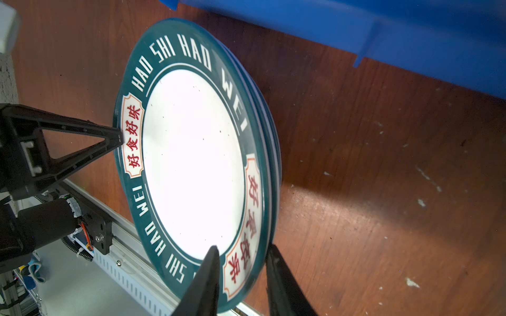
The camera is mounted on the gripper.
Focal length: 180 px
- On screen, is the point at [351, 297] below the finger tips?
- yes
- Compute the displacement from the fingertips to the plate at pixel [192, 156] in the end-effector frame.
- 1.7 in left / 0.6 in up / 3.0 in forward
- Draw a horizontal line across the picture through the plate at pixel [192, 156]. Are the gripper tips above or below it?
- below
